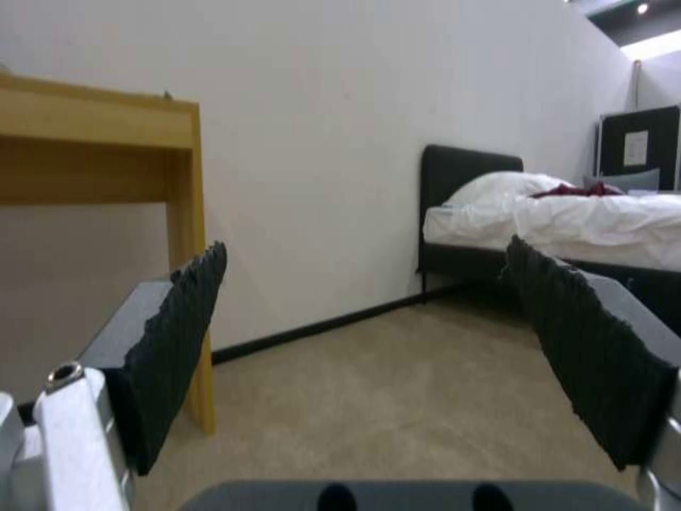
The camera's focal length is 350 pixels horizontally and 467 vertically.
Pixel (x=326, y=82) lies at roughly 1.88 m from the camera.
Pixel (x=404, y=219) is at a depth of 2.33 m.
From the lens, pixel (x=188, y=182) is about 1.09 m away.
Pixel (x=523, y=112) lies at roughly 3.21 m from the camera.
